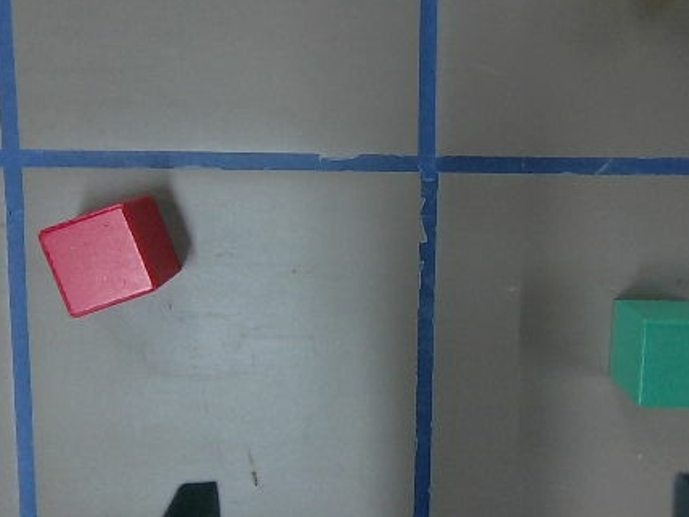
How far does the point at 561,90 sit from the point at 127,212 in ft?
0.812

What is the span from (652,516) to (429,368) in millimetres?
170

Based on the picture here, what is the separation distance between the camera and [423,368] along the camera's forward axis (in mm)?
448

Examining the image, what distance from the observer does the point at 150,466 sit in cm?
46.4

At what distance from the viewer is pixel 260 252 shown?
1.438 ft

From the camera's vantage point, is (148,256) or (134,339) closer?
(148,256)

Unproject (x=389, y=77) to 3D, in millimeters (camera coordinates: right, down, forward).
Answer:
(25, -102, 417)

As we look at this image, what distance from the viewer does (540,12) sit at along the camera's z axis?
1.339 ft

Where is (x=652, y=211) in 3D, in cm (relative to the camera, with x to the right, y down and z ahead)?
(18.0, -2.8, 42.7)

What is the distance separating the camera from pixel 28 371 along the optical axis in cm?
45.5

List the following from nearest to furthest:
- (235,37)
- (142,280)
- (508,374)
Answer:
(142,280), (235,37), (508,374)

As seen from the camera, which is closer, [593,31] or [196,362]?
[593,31]

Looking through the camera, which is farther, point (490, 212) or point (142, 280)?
point (490, 212)

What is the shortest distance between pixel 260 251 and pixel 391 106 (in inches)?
4.44

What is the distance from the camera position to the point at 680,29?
40.8cm

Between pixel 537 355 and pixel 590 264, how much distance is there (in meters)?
0.063

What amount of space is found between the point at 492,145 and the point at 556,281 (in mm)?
90

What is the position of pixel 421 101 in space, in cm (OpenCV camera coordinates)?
(4.4, -8.9, 41.9)

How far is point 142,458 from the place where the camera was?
1.520 ft

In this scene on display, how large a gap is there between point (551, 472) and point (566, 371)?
0.065 meters

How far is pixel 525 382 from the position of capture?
0.448 metres

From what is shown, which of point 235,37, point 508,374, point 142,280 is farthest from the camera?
point 508,374

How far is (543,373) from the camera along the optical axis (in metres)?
0.447
